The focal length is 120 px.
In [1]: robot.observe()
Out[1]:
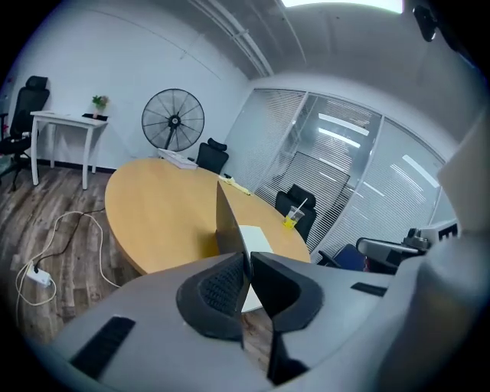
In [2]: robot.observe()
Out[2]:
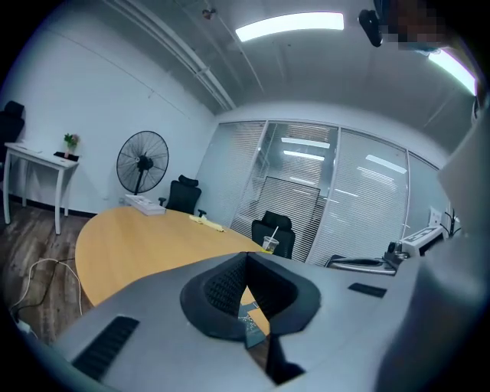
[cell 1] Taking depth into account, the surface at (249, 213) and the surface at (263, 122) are 1.67 m apart.
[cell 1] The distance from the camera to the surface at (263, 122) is 1.64 m.
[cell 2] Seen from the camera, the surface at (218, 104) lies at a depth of 2.26 m.
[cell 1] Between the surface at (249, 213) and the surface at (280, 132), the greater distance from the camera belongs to the surface at (280, 132).
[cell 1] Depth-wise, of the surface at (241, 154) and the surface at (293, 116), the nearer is the surface at (293, 116).
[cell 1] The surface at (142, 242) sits 0.16 m from the camera.
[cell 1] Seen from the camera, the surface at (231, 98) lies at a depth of 1.77 m.
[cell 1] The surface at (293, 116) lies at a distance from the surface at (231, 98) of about 1.21 m.
